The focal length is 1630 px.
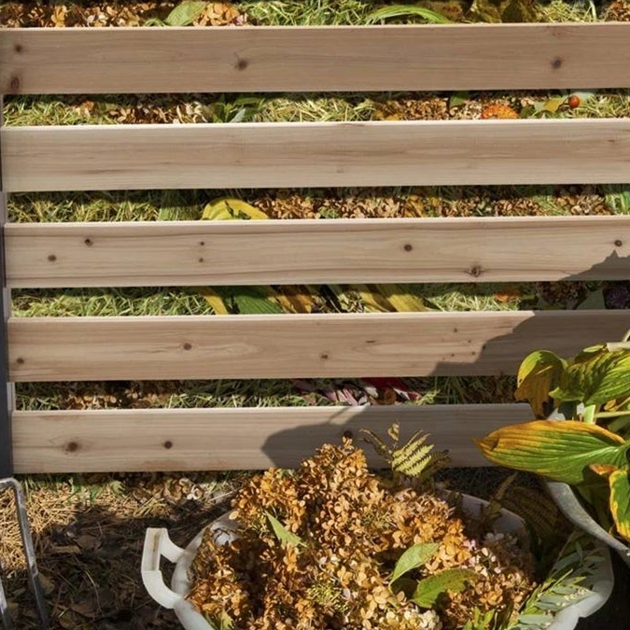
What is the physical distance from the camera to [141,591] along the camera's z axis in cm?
338

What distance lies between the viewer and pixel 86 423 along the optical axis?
3.59 metres

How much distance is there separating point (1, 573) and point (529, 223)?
128 cm

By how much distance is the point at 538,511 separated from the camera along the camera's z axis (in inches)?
112

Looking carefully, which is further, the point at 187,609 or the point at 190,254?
the point at 190,254

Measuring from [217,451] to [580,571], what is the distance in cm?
116

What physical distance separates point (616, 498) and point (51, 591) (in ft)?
4.71

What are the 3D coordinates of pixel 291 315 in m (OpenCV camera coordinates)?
(-0.05, 0.00, 3.48)

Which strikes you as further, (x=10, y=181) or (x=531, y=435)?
(x=10, y=181)

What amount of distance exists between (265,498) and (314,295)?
3.20ft

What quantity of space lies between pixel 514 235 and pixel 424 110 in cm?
33

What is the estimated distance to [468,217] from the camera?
3.45 metres

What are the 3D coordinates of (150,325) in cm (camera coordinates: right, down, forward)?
(-34, 2, 350)

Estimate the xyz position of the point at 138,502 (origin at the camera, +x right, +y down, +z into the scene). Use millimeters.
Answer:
(-389, 416, 3691)

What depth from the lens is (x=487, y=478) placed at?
3618 millimetres

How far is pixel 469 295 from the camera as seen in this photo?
3.54 metres

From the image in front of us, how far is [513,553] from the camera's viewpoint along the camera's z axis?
2.64 meters

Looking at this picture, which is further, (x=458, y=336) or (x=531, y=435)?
(x=458, y=336)

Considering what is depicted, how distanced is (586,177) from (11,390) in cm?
131

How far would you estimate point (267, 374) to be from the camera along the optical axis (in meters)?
3.53

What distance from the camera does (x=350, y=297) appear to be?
356cm
